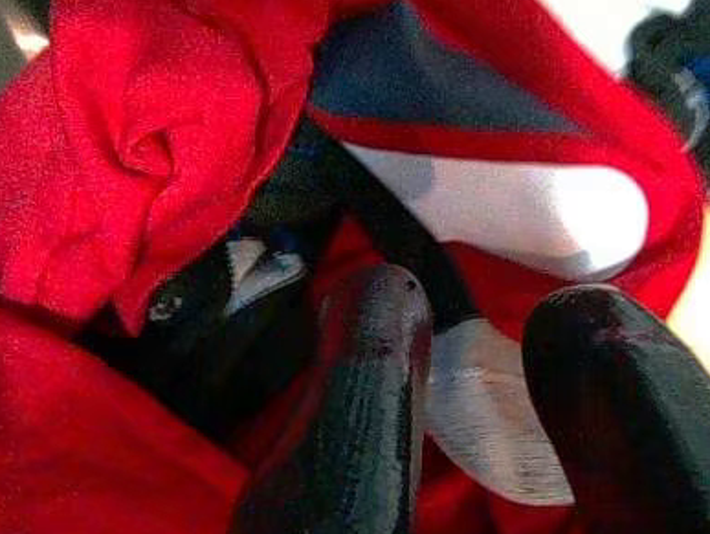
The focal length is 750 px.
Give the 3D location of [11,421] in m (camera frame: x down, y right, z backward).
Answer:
(0.027, -0.060, -0.138)

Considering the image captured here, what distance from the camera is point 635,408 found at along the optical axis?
68mm

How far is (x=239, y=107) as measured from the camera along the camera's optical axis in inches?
5.52

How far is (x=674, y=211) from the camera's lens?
0.14 metres

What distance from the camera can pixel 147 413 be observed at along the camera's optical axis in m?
0.14

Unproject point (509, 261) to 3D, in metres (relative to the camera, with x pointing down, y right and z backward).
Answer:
(-0.001, 0.029, -0.140)

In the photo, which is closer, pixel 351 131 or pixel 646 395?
pixel 646 395

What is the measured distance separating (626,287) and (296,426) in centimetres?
8.9

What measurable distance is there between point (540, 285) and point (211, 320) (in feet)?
0.24

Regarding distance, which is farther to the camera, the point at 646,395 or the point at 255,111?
the point at 255,111

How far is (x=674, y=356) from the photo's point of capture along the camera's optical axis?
73 millimetres

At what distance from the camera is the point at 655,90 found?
0.495 feet

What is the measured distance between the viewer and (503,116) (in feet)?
0.45

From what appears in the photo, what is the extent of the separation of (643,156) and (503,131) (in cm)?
2.7

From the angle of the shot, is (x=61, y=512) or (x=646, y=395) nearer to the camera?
(x=646, y=395)

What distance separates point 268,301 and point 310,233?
19 millimetres

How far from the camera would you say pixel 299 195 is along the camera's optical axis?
6.70 inches

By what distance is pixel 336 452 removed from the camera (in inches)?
2.51

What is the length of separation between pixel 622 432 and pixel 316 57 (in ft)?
0.35

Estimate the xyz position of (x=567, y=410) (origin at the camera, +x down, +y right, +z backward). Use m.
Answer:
(0.016, 0.024, -0.081)
